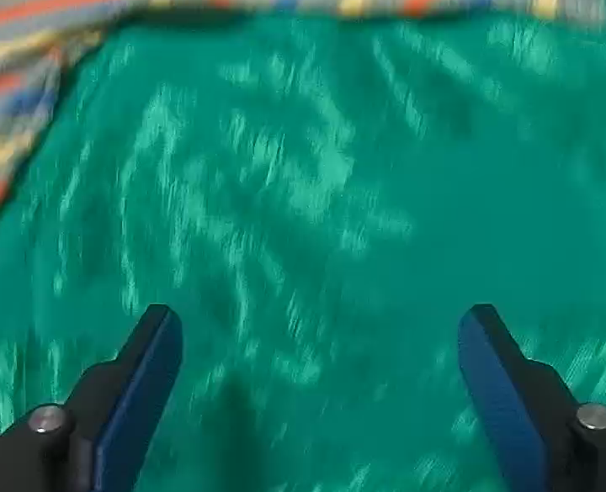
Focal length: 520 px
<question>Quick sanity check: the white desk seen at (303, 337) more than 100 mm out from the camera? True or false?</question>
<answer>Not visible</answer>
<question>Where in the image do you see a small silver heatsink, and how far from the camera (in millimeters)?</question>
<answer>Can't see any small silver heatsink</answer>
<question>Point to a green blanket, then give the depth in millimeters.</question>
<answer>(479, 192), 153 mm</answer>
